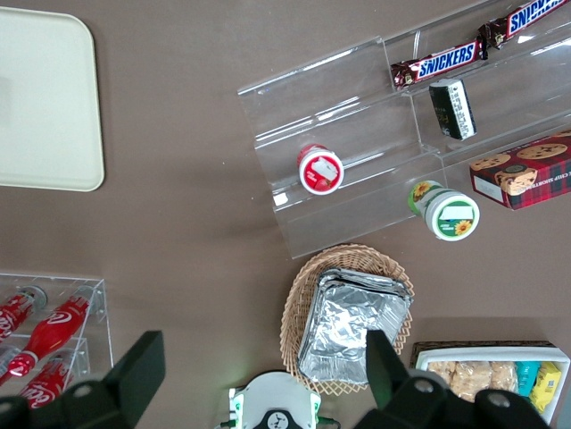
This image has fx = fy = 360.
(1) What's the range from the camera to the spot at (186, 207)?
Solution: 59.2 cm.
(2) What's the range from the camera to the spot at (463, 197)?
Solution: 37.0 cm.
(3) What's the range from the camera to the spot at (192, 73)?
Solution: 52.6 cm.
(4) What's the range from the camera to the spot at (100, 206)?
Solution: 58.5 cm.
